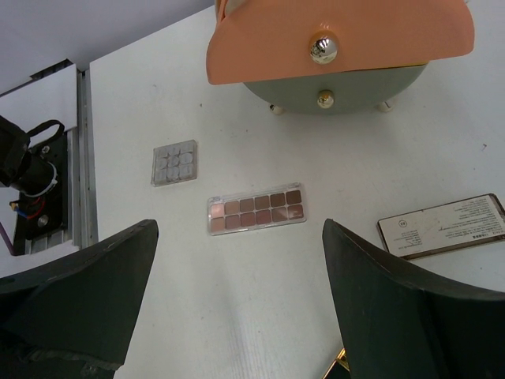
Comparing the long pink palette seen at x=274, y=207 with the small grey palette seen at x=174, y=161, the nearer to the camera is the long pink palette.
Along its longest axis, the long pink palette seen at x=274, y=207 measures 0.128 m.
